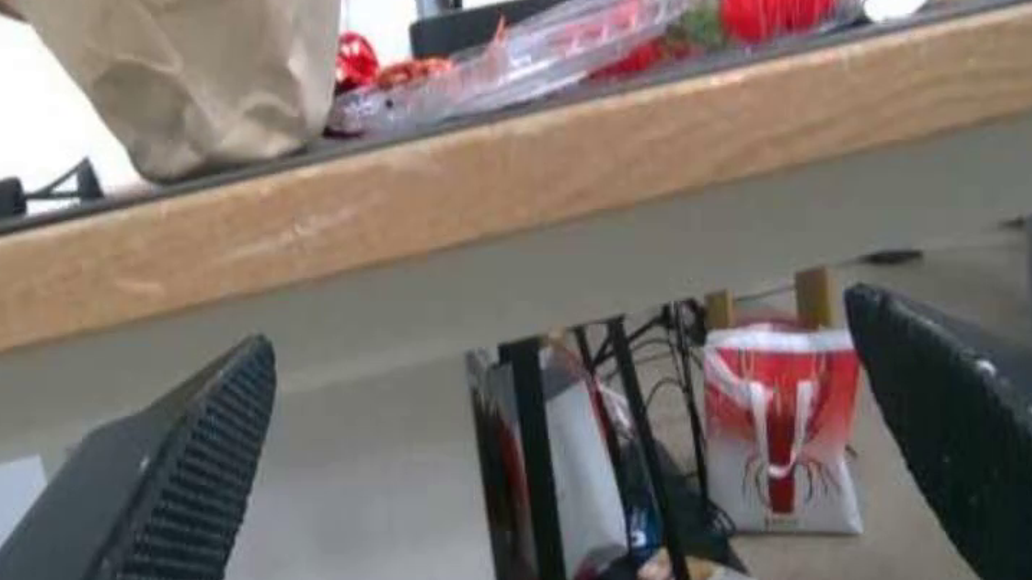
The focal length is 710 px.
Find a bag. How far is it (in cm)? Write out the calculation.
Location: (782, 383)
Edges: (707, 430), (849, 428)
Apparent size = sqrt((849 - 707)^2 + (430 - 428)^2) = 142 px
True size ≈ 26.1 cm
Distance = focal length * true size / apparent size = 710 * 26.1 / 142 = 130.5 cm
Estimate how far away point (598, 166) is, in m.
0.18
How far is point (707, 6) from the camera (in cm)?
28.2
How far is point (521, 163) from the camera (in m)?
0.18
